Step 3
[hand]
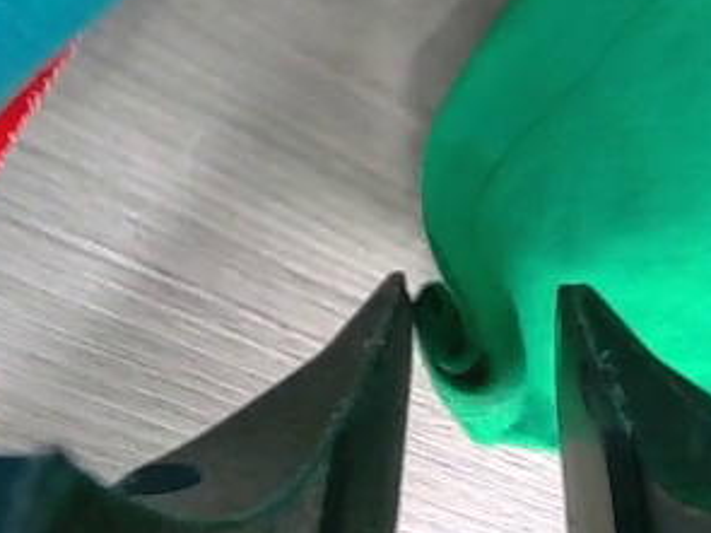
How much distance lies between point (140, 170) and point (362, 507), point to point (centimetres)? 8.2 cm
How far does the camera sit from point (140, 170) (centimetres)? 15.5 cm
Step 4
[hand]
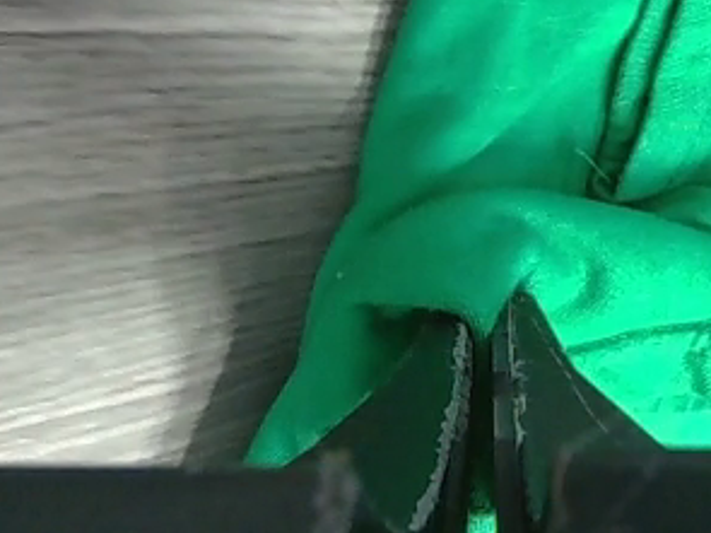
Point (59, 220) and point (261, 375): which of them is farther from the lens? point (261, 375)
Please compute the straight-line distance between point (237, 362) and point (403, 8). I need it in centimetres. 6.5 cm
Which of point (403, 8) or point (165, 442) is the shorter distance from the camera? point (403, 8)
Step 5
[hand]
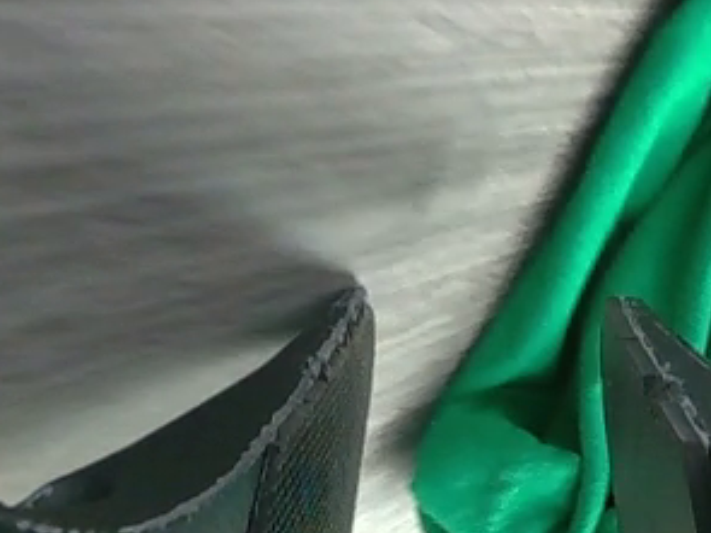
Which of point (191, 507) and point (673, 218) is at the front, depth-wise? point (191, 507)
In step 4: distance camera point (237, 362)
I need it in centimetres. 16.4 cm
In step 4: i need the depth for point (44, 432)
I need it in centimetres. 15.0 cm
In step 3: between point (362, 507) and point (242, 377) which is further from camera point (242, 377)
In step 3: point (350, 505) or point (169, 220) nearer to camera point (350, 505)
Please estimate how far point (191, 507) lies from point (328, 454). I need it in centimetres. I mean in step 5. 4.5 cm
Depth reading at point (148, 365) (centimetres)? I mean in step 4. 15.3 cm
